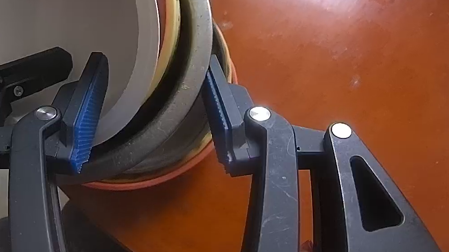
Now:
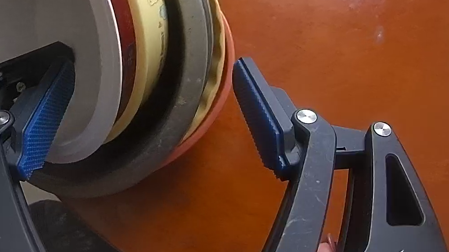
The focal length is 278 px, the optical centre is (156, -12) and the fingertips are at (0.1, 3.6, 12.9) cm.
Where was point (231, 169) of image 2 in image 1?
[225, 182]
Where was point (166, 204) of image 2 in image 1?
[172, 210]
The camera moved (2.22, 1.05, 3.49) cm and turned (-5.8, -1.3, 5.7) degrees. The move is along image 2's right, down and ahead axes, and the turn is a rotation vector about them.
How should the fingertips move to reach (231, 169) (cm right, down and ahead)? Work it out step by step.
Same point in image 1: (225, 182)
Lens distortion: too large to triangulate
Depth by eye: about 12.6 cm
Right of the camera: about 4.2 cm
Down from the camera: about 10.0 cm
From the fingertips = (right, down, depth) - fingertips = (4.2, 10.0, 12.6) - (0.1, 3.6, 12.9) = (4.1, 6.4, -0.3) cm
Is that point where the fingertips would close? no
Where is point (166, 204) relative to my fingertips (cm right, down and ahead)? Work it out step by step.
Same point in image 1: (172, 210)
Lens distortion: too large to triangulate
Depth by eye: about 12.2 cm
Right of the camera: about 0.6 cm
Down from the camera: about 12.2 cm
From the fingertips = (right, down, depth) - fingertips = (0.6, 12.2, 12.2) - (0.1, 3.6, 12.9) = (0.5, 8.6, -0.7) cm
Is that point where the fingertips would close? no
